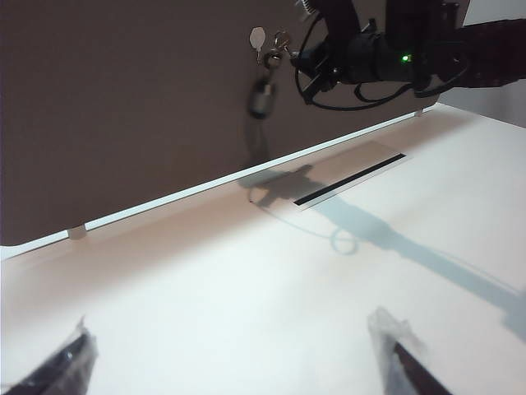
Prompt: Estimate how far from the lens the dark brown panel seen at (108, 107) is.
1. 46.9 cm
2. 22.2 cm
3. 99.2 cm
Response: 1

